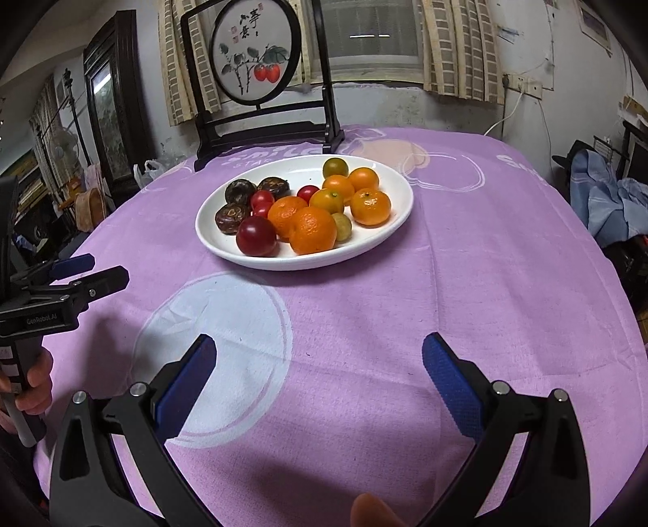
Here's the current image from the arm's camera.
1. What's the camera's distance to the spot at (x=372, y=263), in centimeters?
22.5 cm.
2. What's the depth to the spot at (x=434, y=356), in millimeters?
97 mm.
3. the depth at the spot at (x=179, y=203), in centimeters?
39.1 cm.
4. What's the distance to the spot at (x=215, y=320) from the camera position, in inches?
7.8 in.
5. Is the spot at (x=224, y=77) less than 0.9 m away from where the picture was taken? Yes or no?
Yes.
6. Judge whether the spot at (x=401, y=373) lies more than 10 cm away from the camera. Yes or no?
Yes.
